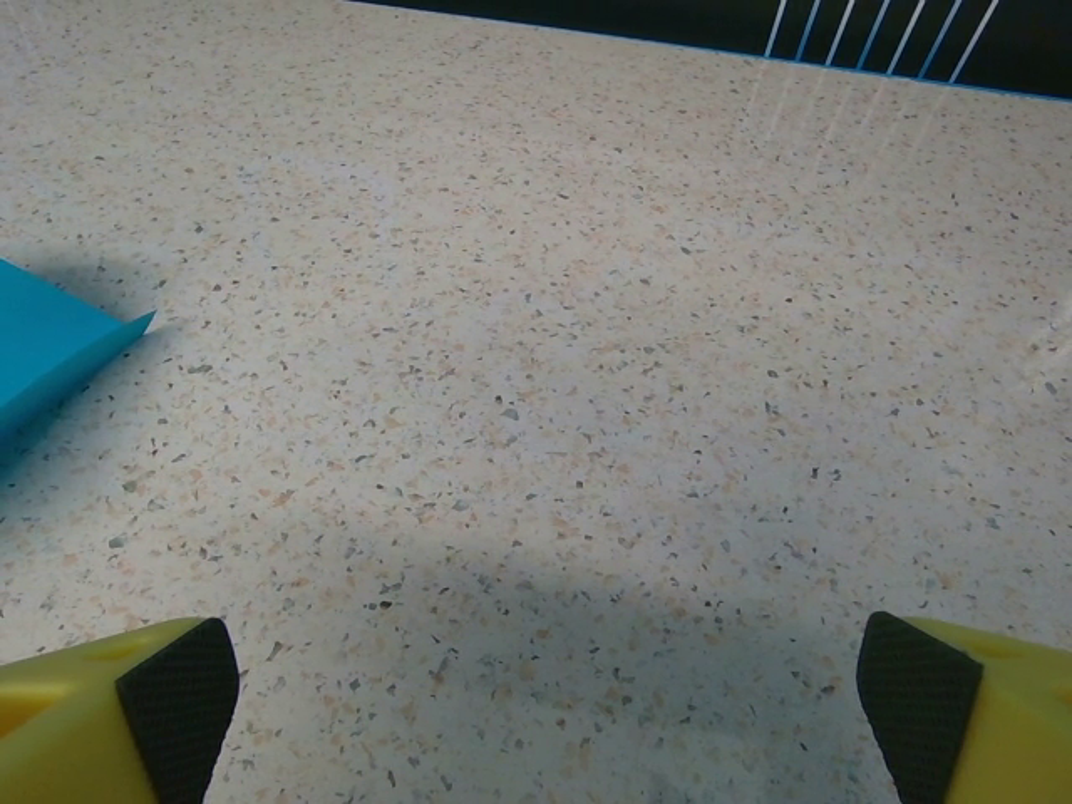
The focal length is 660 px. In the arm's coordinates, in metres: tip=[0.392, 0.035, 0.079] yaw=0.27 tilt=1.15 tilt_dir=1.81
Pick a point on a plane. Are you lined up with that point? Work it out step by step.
Plane: at (42, 352)
Spot straight below the gripper: (525, 758)
Gap right in the image ≈ -0.141 m
Gap up in the image ≈ 0.098 m
Image right, in the arm's axes = (cos(yaw), sin(yaw)) = (cos(0.27), sin(0.27)) = (0.964, 0.267)
Image up, in the arm's axes = (-sin(yaw), cos(yaw)) = (-0.267, 0.964)
Move = gap right × image right + gap up × image up = -0.141 × (0.964, 0.267) + 0.098 × (-0.267, 0.964) = (-0.162, 0.057) m
Goal = tip + move = (0.392, 0.035) + (-0.162, 0.057) = (0.230, 0.092) m
Distance to move = √((-0.162)² + 0.057²) = 0.172 m
Lined up (within 0.02 m)? 0.172 ≥ 0.02, so no
